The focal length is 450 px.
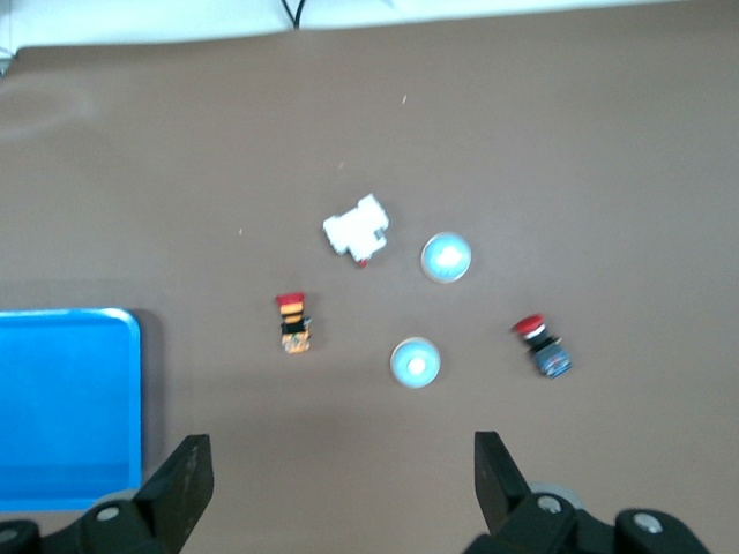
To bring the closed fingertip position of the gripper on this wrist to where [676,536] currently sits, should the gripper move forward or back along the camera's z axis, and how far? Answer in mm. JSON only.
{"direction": "back", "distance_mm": 72}

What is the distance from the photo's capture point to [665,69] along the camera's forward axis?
0.601m

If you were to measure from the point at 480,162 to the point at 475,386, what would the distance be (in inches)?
11.92

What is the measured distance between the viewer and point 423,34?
619 mm

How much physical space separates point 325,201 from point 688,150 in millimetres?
496

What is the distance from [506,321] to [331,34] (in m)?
0.467

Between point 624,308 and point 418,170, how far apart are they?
0.332m

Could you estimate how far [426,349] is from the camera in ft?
1.883

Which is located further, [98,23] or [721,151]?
[98,23]

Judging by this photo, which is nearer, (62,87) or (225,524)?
(225,524)

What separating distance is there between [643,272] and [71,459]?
821 millimetres

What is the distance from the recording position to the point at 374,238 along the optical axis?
578 mm

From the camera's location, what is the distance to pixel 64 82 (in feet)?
2.098

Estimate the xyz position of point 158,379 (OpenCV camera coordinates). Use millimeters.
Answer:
(-295, 139, 613)

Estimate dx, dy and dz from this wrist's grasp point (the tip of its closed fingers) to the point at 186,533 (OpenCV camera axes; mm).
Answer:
(-43, 14, -36)

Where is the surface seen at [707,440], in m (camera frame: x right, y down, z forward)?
(0.438, 0.211, 0.578)

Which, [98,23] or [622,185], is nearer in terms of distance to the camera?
[622,185]

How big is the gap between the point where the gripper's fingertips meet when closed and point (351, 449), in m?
0.467

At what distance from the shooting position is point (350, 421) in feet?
1.971

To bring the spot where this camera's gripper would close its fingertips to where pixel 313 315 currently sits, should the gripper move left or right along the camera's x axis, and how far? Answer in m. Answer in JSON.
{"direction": "left", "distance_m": 0.069}

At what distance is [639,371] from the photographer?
586 millimetres

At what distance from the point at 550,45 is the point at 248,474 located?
28.27 inches

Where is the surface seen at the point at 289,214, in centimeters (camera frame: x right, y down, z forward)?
(-11.4, -8.9, 61.6)

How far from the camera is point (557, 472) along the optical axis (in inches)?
23.05

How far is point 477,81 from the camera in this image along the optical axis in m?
0.613
